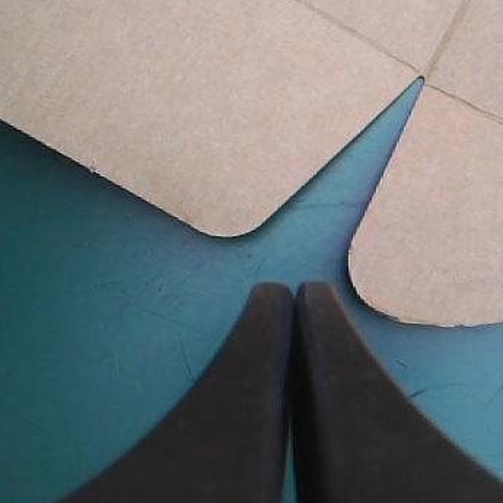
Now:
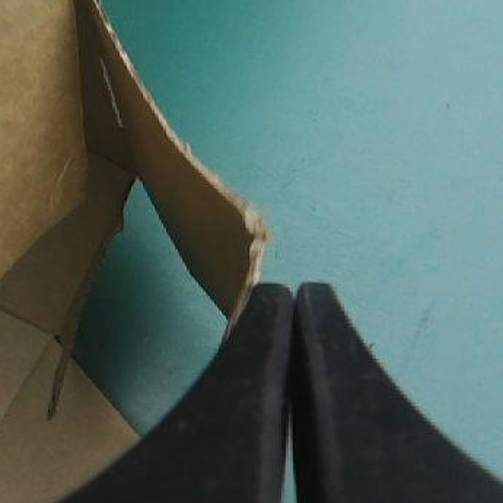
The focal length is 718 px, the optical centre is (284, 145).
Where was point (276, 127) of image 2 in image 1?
out of view
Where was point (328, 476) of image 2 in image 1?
on the gripper
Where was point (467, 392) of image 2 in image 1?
out of view
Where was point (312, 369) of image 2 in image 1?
on the gripper
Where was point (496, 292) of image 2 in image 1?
out of view
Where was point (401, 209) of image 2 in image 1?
out of view
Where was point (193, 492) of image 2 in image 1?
on the gripper
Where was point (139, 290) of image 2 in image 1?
out of view
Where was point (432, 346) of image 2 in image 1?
out of view
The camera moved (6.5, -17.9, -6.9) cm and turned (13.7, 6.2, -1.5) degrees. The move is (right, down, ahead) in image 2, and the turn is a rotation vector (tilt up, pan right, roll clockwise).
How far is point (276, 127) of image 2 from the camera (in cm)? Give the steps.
Match in image 1: out of view, so can't triangulate
Estimated depth ≈ 47.8 cm
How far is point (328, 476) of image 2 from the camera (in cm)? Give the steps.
Match in image 1: it moves with the camera, so can't triangulate
Estimated depth ≈ 7.0 cm
